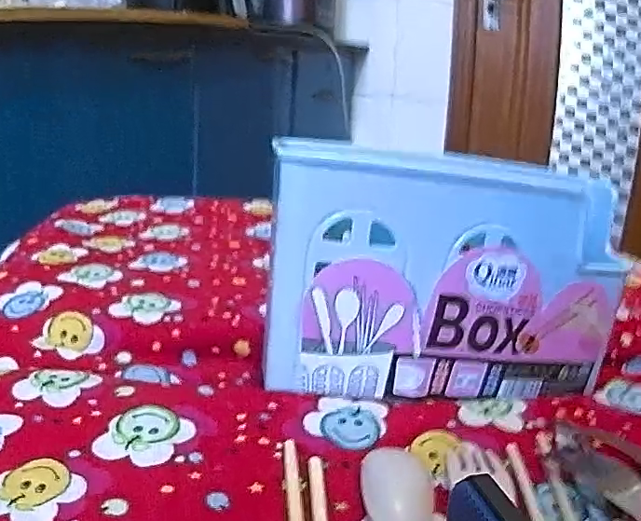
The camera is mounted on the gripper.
Operator: Depth estimate for the spot at 552,341, please. (in centimetres) Round it. Say it as you would aloud.
Robot: twenty-seven centimetres
Operator: Depth estimate for the spot at 141,340, please. (in centimetres) Round it. Say it as you would aloud.
Robot: thirty centimetres
Operator: Depth estimate for the spot at 361,17, please. (in centimetres) Round it. Say it as you would aloud.
Robot: one hundred sixty-two centimetres
Operator: Depth estimate for the spot at 393,247, please. (in centimetres) Round it. Say it as you would aloud.
Robot: twenty-five centimetres
Operator: Depth estimate for the spot at 168,25, please. (in centimetres) Round it. Say it as you would aloud.
Robot: ninety centimetres
